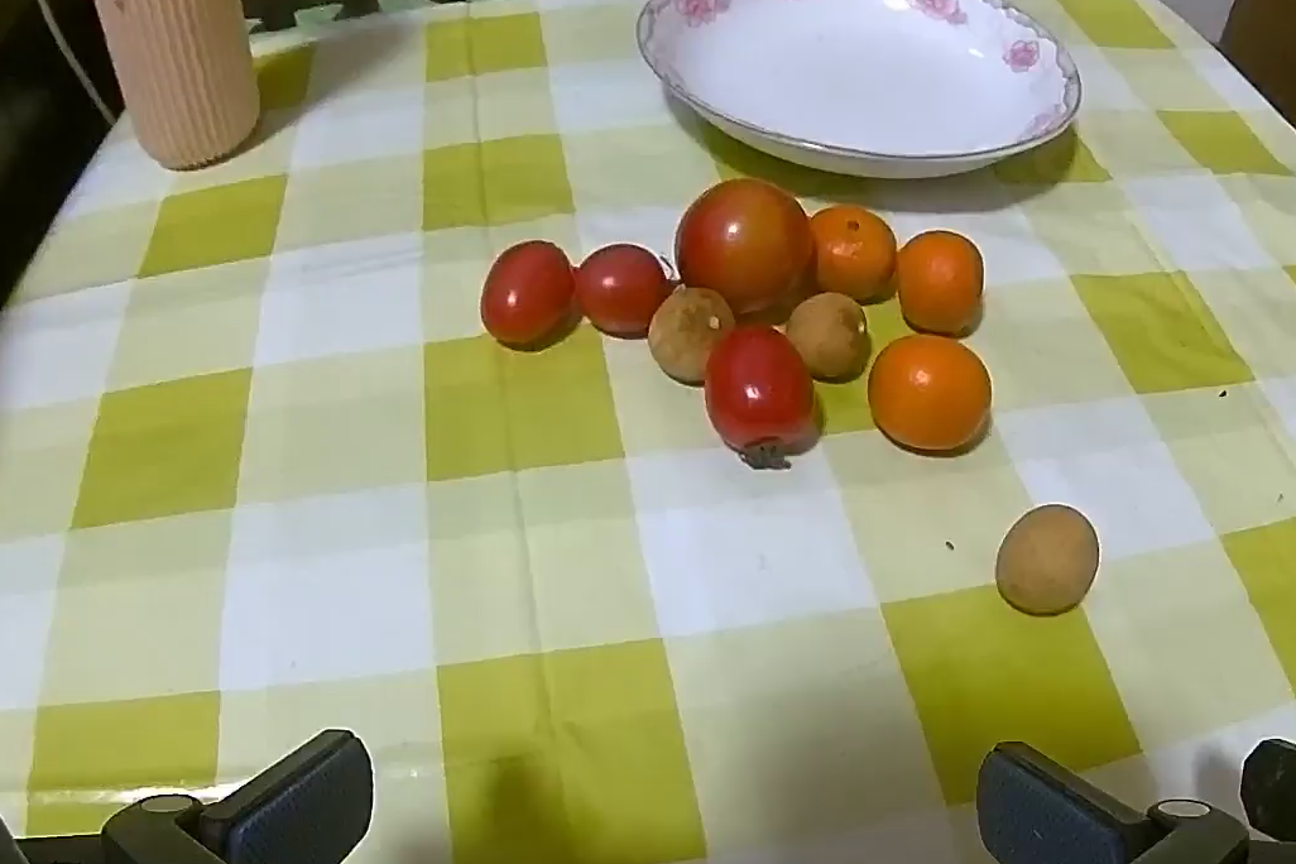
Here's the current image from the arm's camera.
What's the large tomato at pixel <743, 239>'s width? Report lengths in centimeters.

About 4.0 cm, judging by the image.

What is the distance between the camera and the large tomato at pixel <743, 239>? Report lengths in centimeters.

Estimated at 26.8 cm.

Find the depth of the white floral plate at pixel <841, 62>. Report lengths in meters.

It's roughly 0.381 m from the lens.

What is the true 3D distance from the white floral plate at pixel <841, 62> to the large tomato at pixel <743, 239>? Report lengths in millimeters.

My estimate is 176 mm.

